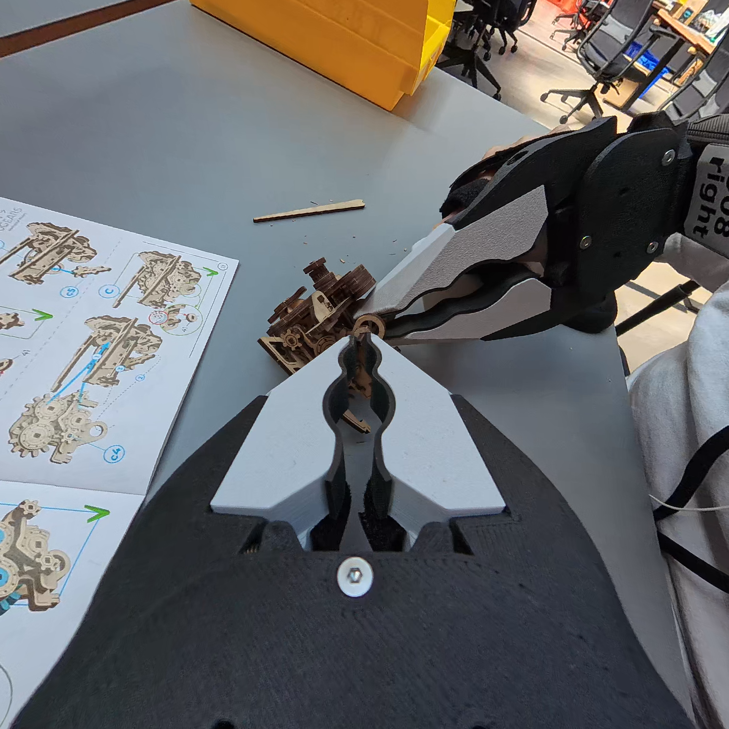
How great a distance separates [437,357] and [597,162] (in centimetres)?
13.6

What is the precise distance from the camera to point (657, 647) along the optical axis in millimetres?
177

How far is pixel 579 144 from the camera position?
124 millimetres

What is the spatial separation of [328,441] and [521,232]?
128 mm

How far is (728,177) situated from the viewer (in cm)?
11.9

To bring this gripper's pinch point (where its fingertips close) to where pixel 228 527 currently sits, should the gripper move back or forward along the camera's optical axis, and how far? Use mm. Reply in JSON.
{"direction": "back", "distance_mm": 92}

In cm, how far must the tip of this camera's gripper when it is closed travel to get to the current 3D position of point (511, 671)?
12.6

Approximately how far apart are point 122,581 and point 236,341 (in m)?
0.149

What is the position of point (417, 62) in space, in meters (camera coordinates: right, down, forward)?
(0.057, -0.328, 0.331)

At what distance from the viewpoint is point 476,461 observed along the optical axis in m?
0.074

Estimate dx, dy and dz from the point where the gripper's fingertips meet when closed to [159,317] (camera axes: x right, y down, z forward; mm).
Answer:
(-120, -13, 27)

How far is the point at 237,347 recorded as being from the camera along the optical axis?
18.6cm

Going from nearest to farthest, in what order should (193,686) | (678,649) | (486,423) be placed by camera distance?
(193,686) < (486,423) < (678,649)

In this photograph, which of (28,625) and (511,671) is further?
(28,625)

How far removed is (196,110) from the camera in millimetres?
277

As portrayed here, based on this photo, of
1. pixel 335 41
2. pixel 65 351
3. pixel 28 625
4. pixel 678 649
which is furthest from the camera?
pixel 335 41

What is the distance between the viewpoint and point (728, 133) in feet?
0.397

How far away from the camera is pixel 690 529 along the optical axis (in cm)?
20.4

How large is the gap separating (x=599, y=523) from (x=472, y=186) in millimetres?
226

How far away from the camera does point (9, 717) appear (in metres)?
0.100

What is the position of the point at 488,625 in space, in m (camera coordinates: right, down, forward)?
(0.018, 0.038, 0.045)

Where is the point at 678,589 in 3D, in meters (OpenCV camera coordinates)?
(0.202, 0.145, 0.197)

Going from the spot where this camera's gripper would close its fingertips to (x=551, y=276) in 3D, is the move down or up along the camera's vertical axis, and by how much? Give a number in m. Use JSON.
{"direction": "up", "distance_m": 0.032}

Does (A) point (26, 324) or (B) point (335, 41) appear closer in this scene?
(A) point (26, 324)

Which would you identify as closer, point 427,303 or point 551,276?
point 551,276

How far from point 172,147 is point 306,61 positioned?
0.240 m

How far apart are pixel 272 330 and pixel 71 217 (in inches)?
6.30
